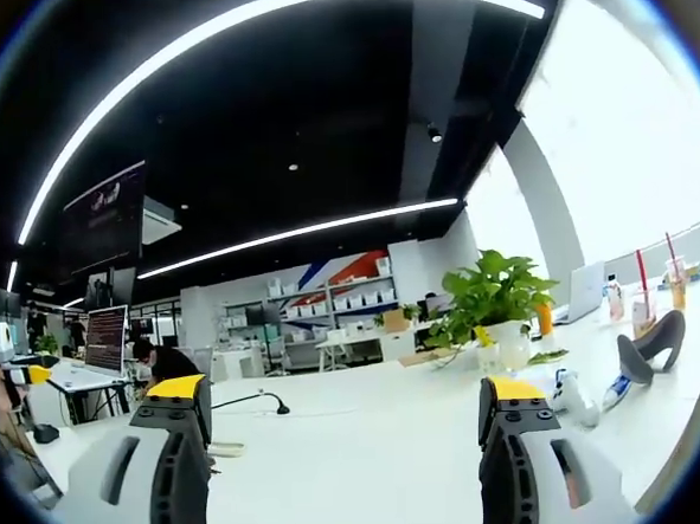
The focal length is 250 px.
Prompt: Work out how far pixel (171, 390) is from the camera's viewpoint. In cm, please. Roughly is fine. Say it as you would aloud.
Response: eight centimetres

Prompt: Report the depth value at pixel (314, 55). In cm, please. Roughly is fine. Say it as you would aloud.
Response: one hundred fifty-two centimetres

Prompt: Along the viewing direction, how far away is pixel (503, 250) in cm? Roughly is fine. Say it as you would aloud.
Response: three hundred nine centimetres

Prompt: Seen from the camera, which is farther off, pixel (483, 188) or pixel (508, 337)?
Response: pixel (483, 188)

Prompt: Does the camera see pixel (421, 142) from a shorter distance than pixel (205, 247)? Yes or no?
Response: yes

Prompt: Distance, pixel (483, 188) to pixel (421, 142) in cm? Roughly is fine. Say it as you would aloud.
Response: one hundred thirty-five centimetres

